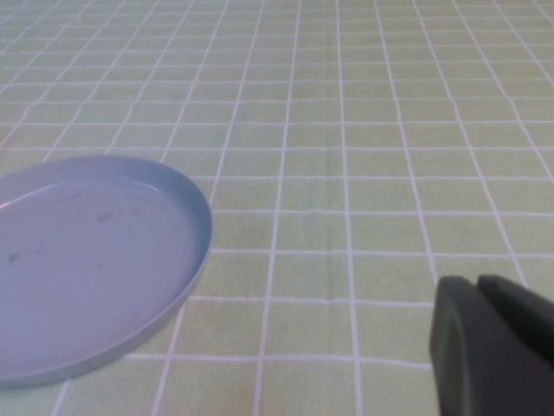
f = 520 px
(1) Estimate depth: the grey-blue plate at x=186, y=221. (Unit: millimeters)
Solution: 367 mm.
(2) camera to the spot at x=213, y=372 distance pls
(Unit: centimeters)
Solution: 27.8 cm.
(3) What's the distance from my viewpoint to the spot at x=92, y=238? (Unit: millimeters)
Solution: 359 mm.
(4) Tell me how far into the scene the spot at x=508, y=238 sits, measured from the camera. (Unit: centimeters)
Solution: 35.3 cm.
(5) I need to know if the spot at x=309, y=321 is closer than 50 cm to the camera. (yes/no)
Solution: Yes.
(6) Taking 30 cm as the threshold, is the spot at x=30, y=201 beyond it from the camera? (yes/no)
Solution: Yes.
